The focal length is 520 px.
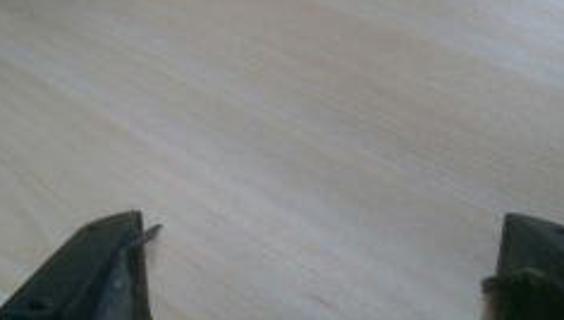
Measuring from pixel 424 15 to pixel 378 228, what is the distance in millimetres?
83

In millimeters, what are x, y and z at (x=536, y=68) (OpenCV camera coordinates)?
(79, -28, 166)

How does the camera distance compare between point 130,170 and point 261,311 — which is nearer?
point 261,311

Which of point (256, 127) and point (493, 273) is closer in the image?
point (493, 273)

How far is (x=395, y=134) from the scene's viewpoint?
15.8cm

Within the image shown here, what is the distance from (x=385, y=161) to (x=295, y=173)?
1.05 inches

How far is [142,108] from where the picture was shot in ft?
0.575

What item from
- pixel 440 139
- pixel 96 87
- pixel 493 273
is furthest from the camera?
pixel 96 87

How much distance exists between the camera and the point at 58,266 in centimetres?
7.5

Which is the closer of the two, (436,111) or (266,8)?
(436,111)

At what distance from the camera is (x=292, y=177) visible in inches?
6.03

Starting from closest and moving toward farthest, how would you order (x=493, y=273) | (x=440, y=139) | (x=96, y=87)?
(x=493, y=273), (x=440, y=139), (x=96, y=87)

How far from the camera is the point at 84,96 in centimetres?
18.1

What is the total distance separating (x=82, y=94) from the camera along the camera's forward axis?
0.182m

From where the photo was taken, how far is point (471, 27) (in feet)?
0.586

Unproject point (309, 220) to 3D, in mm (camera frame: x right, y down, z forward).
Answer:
(8, 17, 145)

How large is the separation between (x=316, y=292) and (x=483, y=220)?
49 millimetres

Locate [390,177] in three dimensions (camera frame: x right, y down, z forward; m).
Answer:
(0.031, 0.005, 0.150)

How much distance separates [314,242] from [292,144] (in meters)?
0.034

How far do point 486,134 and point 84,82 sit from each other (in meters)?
0.134

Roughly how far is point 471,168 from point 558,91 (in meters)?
0.039

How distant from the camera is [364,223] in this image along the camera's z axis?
0.142 meters

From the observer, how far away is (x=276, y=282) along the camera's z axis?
0.135 metres
